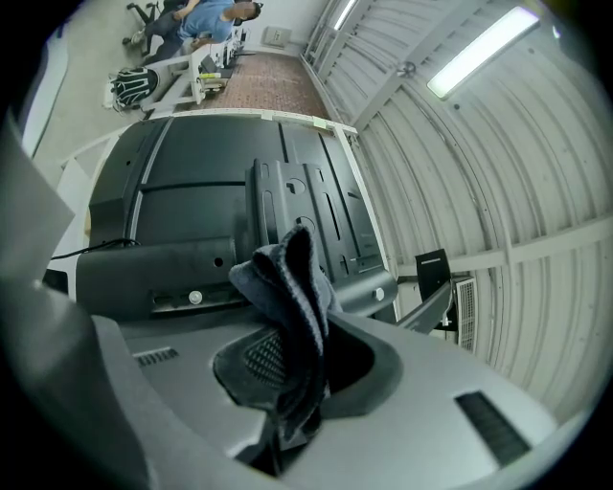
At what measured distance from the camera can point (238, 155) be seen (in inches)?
11.02

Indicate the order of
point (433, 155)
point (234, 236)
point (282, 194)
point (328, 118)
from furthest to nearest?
point (328, 118)
point (433, 155)
point (234, 236)
point (282, 194)

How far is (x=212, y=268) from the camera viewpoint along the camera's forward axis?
179 mm

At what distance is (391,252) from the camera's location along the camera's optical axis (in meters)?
1.52

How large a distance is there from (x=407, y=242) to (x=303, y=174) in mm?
1683

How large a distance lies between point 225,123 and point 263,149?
14.9 cm

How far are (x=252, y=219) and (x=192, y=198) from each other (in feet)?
0.50

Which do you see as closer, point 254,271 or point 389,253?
point 254,271

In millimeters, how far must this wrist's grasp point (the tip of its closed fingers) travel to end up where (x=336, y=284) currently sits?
59

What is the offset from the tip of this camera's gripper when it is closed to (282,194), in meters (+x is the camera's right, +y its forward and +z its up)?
(-0.032, 0.088, 0.121)

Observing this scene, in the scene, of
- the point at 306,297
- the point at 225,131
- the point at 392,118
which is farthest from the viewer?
the point at 392,118

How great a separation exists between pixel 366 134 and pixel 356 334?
2507 millimetres

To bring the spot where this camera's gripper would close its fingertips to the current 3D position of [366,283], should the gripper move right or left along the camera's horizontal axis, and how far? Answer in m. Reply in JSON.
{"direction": "right", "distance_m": 0.070}

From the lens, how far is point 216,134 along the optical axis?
0.27 m

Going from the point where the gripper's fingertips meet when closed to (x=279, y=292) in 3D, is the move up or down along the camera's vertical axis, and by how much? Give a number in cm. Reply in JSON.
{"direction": "up", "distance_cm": 2.4}

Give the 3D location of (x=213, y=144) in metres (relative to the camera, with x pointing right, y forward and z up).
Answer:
(-0.225, 0.261, 0.228)

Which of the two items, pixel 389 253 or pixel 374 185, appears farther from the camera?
pixel 374 185

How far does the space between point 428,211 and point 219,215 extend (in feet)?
5.59

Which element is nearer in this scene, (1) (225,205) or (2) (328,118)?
(1) (225,205)

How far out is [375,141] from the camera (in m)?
1.64

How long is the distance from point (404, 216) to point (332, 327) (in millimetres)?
1790

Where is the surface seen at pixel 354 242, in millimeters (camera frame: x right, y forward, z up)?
(110, 344, 1)

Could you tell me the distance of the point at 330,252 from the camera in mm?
198

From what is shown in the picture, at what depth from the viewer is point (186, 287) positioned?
156 millimetres

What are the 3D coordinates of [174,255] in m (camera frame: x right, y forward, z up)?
(-0.193, 0.162, -0.017)

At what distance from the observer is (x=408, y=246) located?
1461mm

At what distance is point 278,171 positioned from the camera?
203mm
